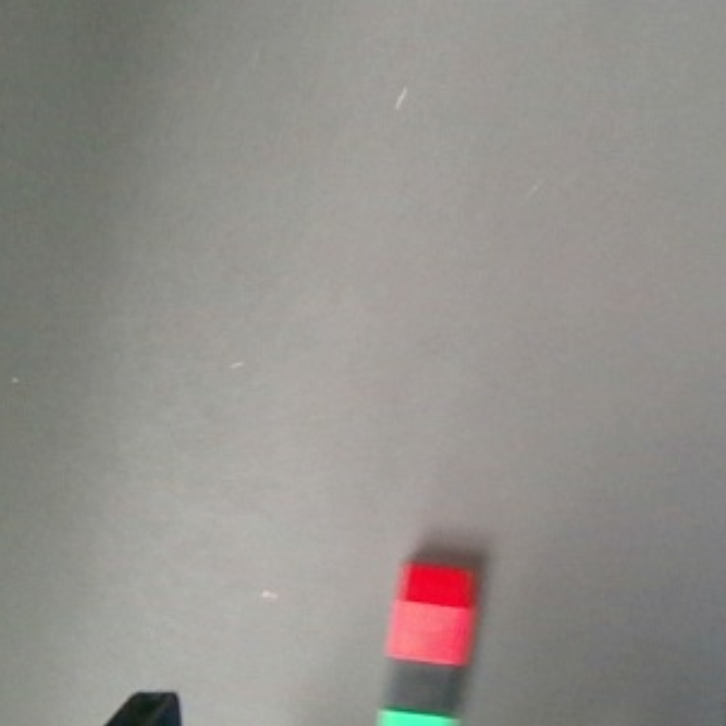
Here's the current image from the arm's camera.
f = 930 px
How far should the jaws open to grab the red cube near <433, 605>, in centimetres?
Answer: 3.9 cm
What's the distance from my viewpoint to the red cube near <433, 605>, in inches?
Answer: 17.8 in
